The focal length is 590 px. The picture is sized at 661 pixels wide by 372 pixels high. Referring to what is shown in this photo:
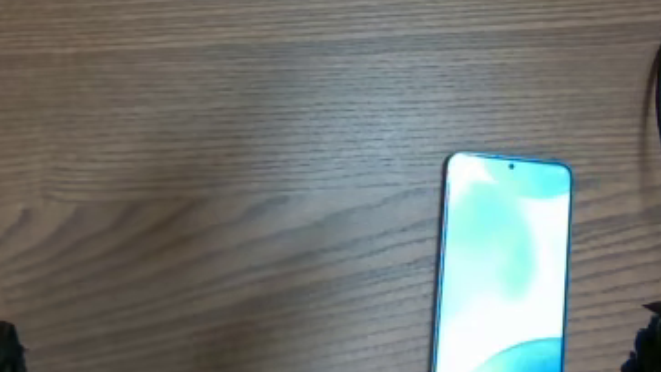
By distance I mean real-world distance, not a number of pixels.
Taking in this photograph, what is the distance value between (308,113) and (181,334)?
0.483 feet

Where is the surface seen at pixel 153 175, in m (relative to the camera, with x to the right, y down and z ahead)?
(-0.104, -0.006, 0.344)

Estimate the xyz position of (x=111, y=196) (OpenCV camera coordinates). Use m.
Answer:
(-0.128, 0.006, 0.341)

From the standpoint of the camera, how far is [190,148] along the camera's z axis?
34.6cm

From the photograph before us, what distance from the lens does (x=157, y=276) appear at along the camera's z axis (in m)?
0.342

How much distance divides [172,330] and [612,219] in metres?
0.270

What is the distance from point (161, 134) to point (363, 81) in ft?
0.408

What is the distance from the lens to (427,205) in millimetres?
356

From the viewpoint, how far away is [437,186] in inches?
14.05

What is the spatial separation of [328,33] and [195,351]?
202 mm

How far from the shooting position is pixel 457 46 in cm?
36.1

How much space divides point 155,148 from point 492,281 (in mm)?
211

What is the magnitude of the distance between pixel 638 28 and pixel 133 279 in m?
0.344

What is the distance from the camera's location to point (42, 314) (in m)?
0.336

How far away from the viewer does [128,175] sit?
34.3 cm

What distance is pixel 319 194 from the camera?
0.351 metres

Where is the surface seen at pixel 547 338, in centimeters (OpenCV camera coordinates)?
(12.4, 8.7, 35.0)

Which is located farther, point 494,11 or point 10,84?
point 494,11

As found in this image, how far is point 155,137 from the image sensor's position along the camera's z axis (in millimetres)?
345

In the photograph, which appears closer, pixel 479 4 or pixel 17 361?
pixel 17 361

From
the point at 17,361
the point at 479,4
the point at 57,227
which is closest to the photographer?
the point at 17,361

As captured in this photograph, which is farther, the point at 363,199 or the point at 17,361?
the point at 363,199

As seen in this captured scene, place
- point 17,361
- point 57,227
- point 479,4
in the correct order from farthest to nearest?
point 479,4 > point 57,227 > point 17,361
